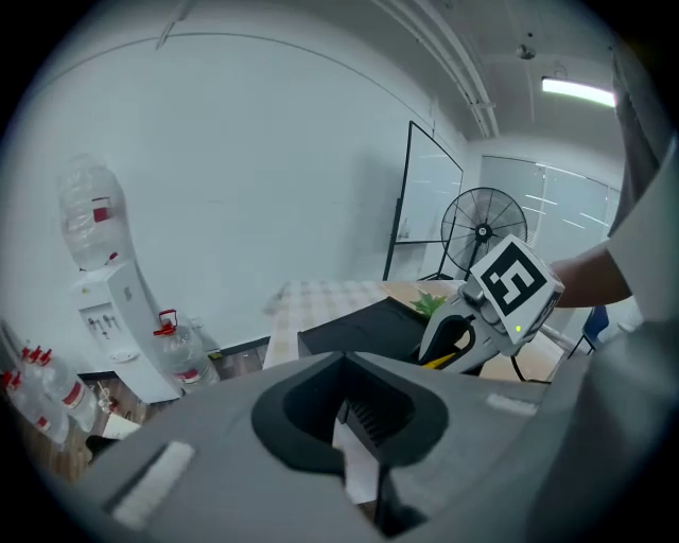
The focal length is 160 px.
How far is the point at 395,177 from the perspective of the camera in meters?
1.24

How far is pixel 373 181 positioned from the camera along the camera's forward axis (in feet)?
3.74

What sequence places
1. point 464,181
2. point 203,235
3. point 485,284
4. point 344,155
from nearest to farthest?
point 485,284 < point 203,235 < point 344,155 < point 464,181

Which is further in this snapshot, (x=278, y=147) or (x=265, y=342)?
(x=265, y=342)

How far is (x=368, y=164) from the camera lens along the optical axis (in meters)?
1.06

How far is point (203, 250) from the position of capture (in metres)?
0.70

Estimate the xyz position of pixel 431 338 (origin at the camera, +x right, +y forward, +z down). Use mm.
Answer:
(129, 202, 96)

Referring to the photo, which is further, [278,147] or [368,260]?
[368,260]

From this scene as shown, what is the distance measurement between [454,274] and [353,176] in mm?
2572

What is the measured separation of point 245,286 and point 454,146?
295.4 cm

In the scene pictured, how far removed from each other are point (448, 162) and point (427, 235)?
74.9 cm

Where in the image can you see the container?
(355, 331)

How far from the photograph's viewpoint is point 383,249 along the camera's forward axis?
59.04 inches

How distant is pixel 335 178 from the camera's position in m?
0.97

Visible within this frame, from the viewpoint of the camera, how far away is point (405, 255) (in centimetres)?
175.7

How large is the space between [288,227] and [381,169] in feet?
2.85

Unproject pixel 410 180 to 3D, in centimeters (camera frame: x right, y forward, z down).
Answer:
(46.7, 95.1, -62.0)

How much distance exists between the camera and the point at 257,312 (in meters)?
1.02
